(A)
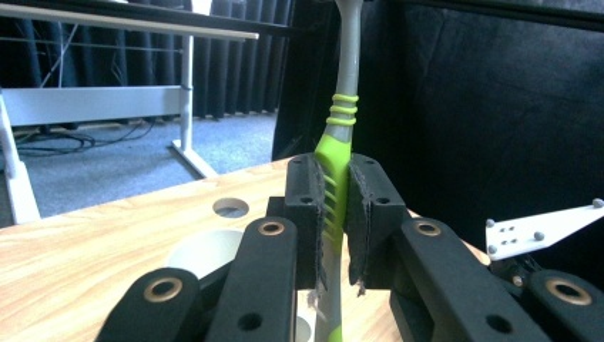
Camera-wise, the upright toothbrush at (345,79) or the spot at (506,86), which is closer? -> The upright toothbrush at (345,79)
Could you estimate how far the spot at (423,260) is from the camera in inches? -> 2.4 inches
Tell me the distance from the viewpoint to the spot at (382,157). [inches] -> 55.3 inches
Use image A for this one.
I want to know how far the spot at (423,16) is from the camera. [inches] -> 46.3 inches
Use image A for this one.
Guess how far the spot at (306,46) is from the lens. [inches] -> 53.2 inches
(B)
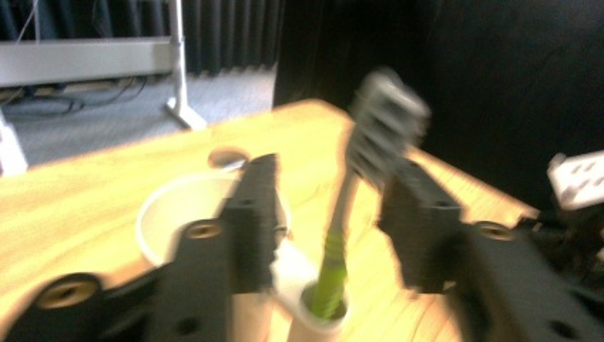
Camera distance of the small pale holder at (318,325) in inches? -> 4.7 inches
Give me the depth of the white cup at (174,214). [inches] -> 6.8 inches
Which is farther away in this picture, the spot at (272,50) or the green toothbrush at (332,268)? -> The spot at (272,50)
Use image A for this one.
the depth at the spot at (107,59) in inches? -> 66.1 inches
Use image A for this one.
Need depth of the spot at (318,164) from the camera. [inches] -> 4.0 inches
